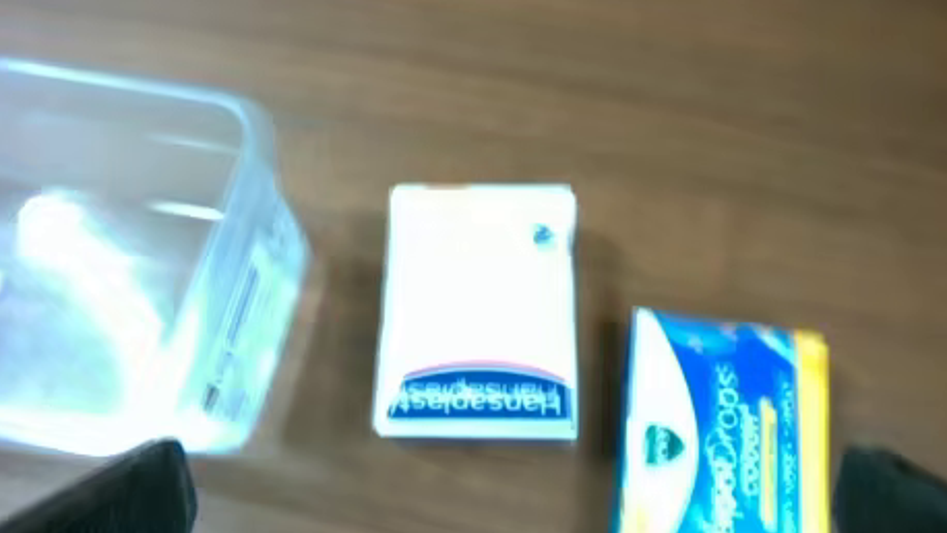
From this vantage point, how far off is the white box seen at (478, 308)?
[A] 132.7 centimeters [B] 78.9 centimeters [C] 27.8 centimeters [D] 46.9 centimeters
[C] 27.8 centimeters
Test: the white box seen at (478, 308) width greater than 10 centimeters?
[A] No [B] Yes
[A] No
